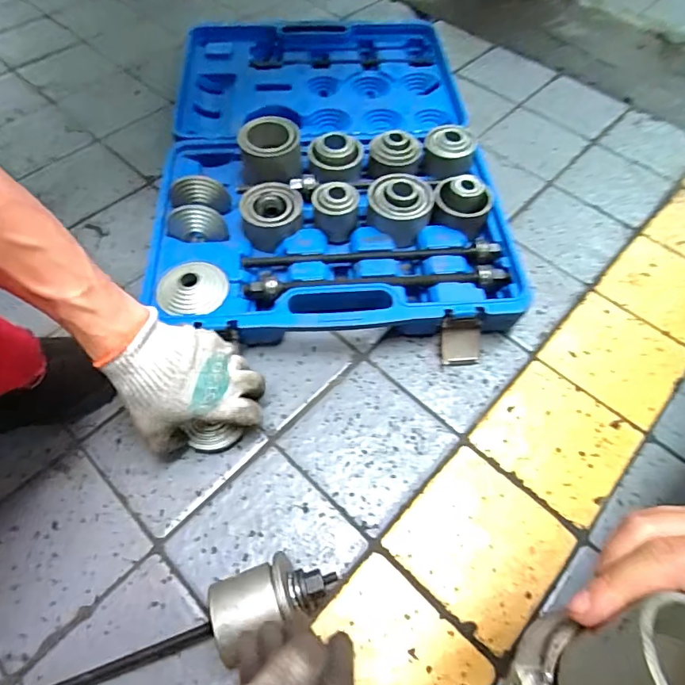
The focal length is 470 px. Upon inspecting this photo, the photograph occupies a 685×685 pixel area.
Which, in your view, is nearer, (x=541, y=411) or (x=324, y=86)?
(x=541, y=411)

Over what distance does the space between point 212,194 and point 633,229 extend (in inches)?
24.69

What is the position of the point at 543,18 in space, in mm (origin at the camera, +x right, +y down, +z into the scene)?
(437, -703, 1020)

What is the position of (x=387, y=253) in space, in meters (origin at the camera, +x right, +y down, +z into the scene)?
(0.060, -0.119, 0.627)

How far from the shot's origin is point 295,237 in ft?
2.088

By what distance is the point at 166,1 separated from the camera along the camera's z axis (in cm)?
107.8

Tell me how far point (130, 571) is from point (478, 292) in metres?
0.498

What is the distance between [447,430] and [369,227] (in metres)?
0.293

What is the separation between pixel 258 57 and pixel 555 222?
2.110 feet

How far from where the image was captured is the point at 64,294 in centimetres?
38.4

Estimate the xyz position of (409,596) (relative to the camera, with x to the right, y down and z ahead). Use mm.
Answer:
(65, 246, 454)

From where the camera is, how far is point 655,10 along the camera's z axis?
1053 millimetres

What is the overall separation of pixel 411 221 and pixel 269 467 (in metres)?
0.361

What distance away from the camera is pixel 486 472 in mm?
518

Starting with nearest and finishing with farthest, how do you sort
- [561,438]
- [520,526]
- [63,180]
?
[520,526], [561,438], [63,180]

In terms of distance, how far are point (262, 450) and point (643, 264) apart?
0.590m

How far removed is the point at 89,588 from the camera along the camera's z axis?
0.453m

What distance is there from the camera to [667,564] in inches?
8.19

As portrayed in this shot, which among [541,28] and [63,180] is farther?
[541,28]

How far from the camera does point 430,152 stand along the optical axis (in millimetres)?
695

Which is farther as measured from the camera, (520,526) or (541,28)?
(541,28)

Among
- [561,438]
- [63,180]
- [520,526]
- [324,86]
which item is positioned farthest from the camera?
[324,86]

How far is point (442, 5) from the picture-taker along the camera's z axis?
1080mm
